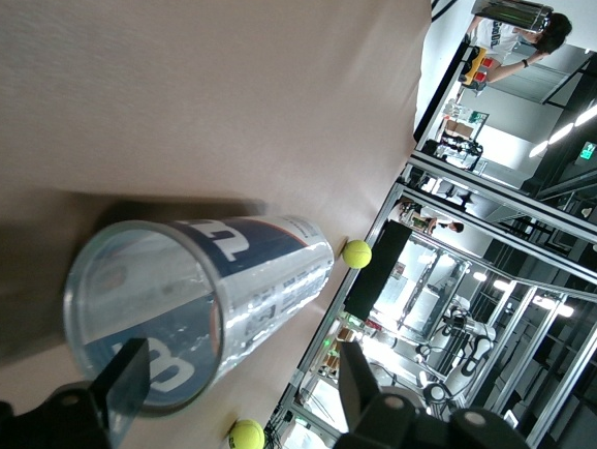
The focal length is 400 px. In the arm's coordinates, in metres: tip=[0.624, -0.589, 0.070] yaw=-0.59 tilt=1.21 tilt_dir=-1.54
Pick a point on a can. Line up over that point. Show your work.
Can: pixel (247, 276)
Going straight down, the gripper lands at: (128, 293)
Offset right in the picture ≈ 0.028 m
Offset up in the picture ≈ 0.019 m
Picture right, in the arm's axes = (cos(yaw), sin(yaw)) = (cos(-0.59), sin(-0.59)) = (0.831, -0.556)
Picture up, in the arm's axes = (-sin(yaw), cos(yaw)) = (0.556, 0.831)
Move = offset right * picture right + offset up * picture up = 0.028 * (0.831, -0.556) + 0.019 * (0.556, 0.831) = (0.034, 0.000) m
Goal = tip + move = (0.624, -0.589) + (0.034, 0.000) = (0.658, -0.589) m
Distance to move = sqrt(0.034^2 + 0.000^2) = 0.034 m
Already lined up (within 0.02 m)? 0.034 >= 0.02, so no
